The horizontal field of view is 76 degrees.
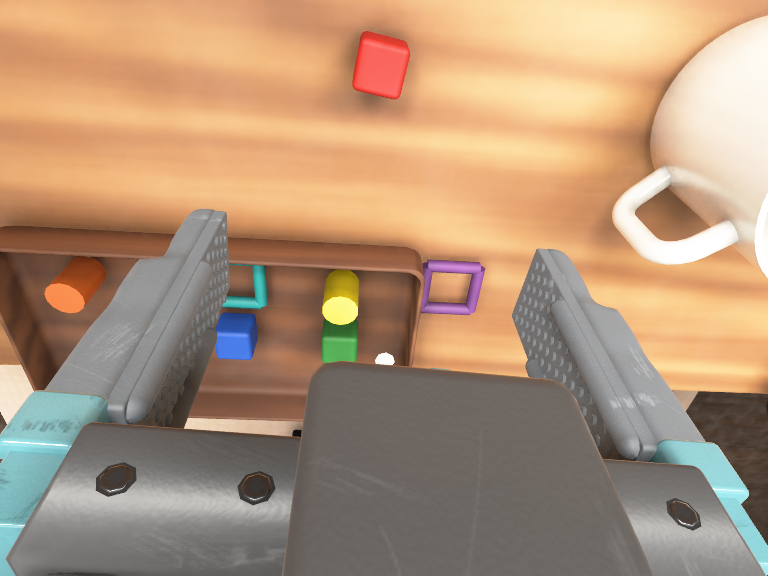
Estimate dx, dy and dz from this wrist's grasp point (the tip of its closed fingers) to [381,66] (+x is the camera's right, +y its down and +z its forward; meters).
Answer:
(0.000, -0.097, 0.071)

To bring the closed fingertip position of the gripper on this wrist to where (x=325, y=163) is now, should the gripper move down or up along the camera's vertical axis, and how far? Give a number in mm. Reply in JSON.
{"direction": "up", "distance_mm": 64}

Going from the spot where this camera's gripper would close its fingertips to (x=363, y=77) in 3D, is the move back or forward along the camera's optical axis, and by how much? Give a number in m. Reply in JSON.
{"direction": "forward", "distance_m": 0.074}

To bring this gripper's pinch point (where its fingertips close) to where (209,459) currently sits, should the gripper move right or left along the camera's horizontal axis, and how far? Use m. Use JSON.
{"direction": "left", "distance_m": 0.023}

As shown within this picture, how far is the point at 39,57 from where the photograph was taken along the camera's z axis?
24.6 cm

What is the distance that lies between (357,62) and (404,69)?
0.87 inches

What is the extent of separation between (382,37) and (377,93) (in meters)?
0.026

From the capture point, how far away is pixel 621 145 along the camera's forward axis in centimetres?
27.9

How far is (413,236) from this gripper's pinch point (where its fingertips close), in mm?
156

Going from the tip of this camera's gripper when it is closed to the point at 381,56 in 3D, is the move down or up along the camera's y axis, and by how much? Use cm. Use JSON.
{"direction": "up", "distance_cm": 10.0}

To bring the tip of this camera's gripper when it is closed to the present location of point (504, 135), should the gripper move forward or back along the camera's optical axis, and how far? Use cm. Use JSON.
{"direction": "forward", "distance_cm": 11.6}

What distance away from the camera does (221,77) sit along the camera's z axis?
253mm

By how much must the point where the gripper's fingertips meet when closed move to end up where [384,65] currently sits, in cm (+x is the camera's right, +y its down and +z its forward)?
(0.1, -9.7, 7.1)

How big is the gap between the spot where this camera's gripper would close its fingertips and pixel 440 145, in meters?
0.143

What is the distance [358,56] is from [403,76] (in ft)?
0.075

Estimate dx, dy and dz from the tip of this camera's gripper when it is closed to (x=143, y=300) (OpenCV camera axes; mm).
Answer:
(-51, 9, -52)

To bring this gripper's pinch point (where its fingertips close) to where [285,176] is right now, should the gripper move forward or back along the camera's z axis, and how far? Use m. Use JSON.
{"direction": "forward", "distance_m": 0.127}

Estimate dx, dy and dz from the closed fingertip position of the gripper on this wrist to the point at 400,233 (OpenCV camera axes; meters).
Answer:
(0.011, -0.028, 0.151)

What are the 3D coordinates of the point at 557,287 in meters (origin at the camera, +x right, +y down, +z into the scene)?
(0.049, 0.000, 0.138)

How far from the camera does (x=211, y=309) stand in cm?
13.8
